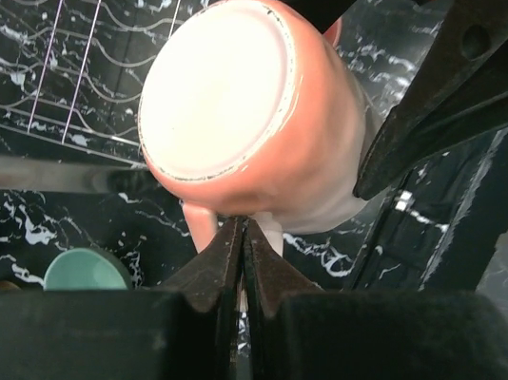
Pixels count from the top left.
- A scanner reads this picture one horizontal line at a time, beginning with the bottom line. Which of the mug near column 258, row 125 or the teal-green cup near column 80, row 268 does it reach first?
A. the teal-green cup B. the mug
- A
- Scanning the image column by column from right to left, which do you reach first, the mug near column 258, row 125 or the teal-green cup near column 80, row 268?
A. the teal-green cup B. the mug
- B
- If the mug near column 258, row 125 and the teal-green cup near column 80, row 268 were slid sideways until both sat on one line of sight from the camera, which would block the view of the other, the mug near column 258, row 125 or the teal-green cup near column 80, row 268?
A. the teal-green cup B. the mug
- B
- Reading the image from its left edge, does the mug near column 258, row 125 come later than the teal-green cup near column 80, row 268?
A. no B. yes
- B
